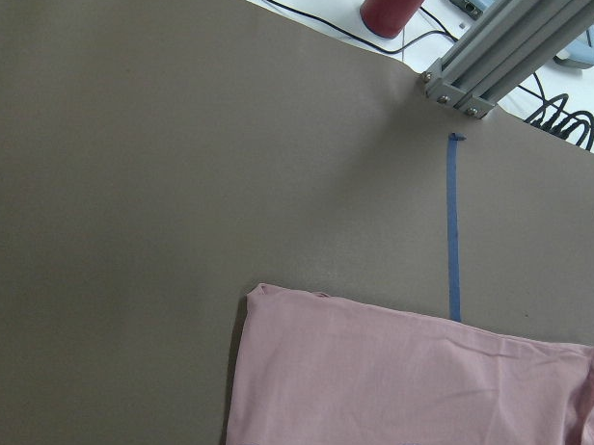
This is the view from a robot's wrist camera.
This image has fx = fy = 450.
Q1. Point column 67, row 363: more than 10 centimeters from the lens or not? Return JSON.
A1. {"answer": true}

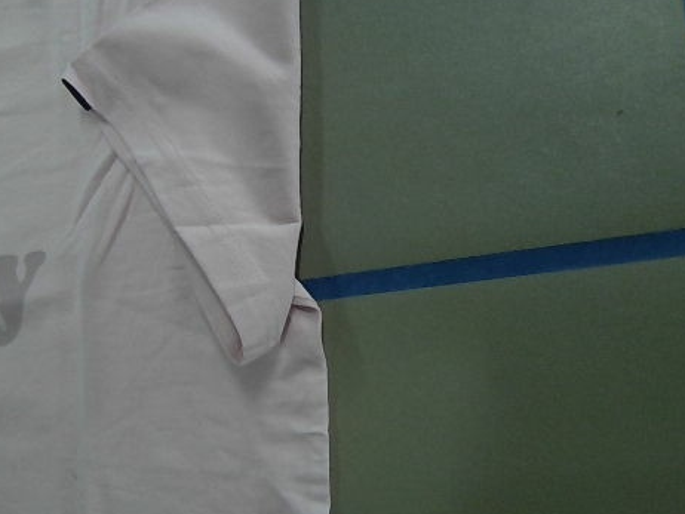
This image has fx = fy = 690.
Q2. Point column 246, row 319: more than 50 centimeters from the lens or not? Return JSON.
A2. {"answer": false}

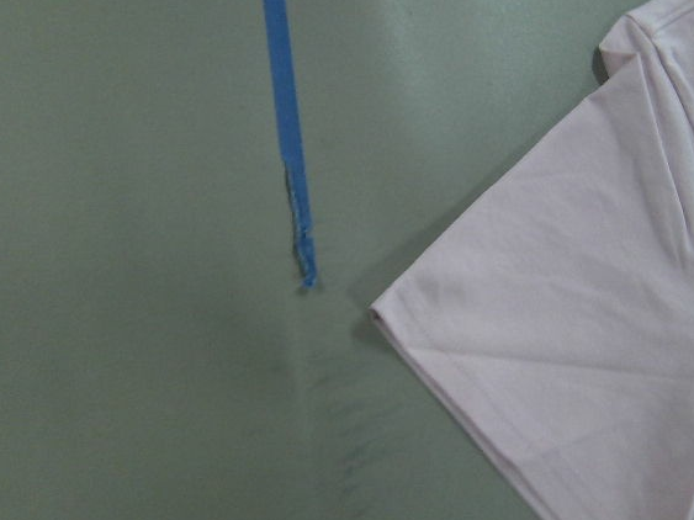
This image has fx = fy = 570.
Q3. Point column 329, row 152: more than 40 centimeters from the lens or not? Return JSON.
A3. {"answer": false}

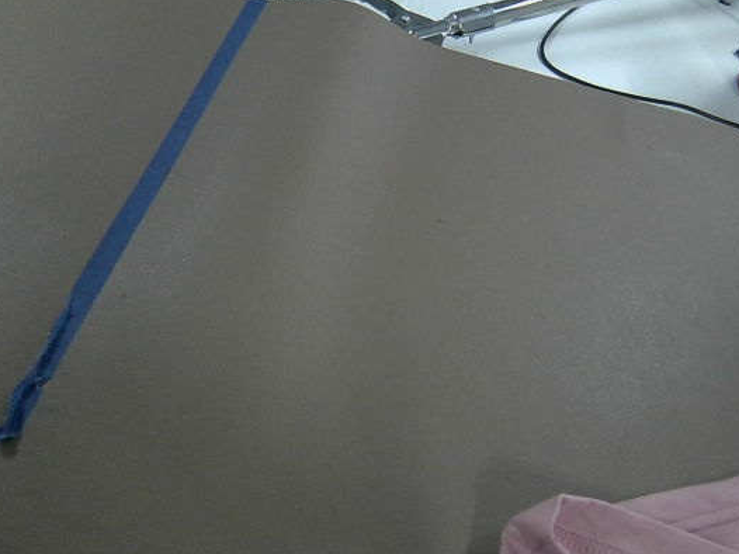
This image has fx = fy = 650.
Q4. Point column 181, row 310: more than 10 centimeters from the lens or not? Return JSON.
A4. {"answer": true}

